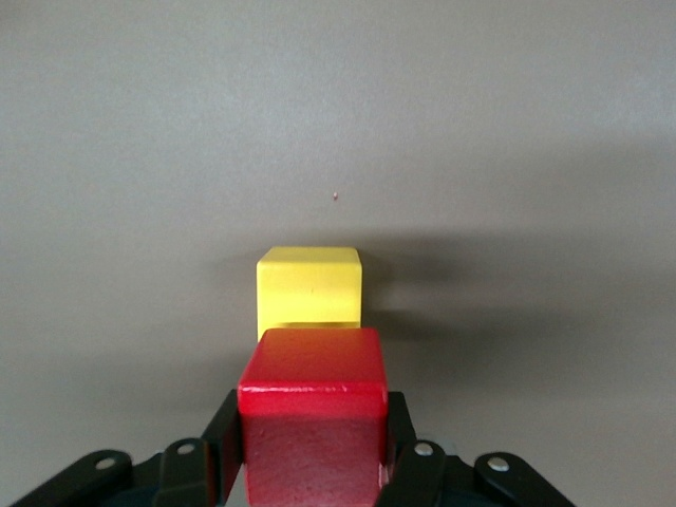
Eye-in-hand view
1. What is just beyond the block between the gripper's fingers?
A yellow block
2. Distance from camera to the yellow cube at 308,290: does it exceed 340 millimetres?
No
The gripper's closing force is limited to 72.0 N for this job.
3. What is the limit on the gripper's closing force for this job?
72.0 N
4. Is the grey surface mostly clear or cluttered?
The grey surface is mostly clear.
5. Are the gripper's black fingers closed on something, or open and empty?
They are closed on a red block.
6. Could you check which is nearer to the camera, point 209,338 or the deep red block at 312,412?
The deep red block at 312,412
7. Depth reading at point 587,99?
About 217 millimetres
